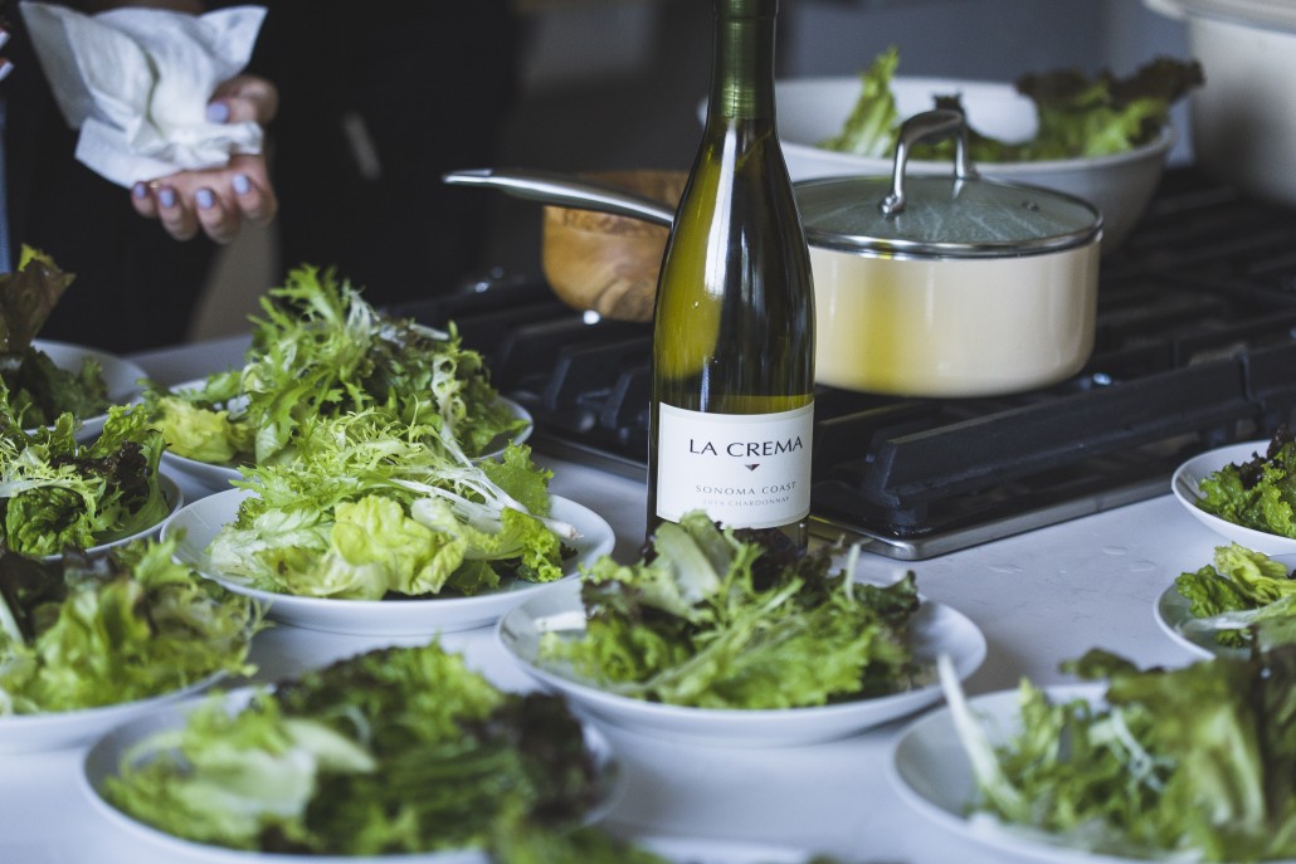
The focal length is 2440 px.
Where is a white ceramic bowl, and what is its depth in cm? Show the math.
Location: (990, 118)
Edges: (780, 106), (1158, 180)
Span in pixels = √((1158 − 780)² + (180 − 106)²) = 385 px
Physical span ≈ 29.4 cm
Depth = focal length × physical span ÷ span in pixels = 2440 × 29.4 ÷ 385 = 186.3 cm
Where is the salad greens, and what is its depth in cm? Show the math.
Location: (364, 762)
Edges: (108, 781), (586, 750)
Span in pixels = √((586 − 108)² + (781 − 750)²) = 479 px
Physical span ≈ 20.0 cm
Depth = focal length × physical span ÷ span in pixels = 2440 × 20.0 ÷ 479 = 101.9 cm
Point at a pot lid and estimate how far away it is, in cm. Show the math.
Location: (941, 209)
Edges: (798, 201), (1102, 221)
Span in pixels = √((1102 − 798)² + (221 − 201)²) = 305 px
Physical span ≈ 18.2 cm
Depth = focal length × physical span ÷ span in pixels = 2440 × 18.2 ÷ 305 = 145.6 cm
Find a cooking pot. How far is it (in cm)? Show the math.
Location: (916, 271)
Edges: (444, 177), (1092, 307)
Span in pixels = √((1092 − 444)² + (307 − 177)²) = 661 px
Physical span ≈ 39.1 cm
Depth = focal length × physical span ÷ span in pixels = 2440 × 39.1 ÷ 661 = 144.3 cm
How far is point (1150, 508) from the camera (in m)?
1.457
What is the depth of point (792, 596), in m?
1.170
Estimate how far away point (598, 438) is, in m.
1.536
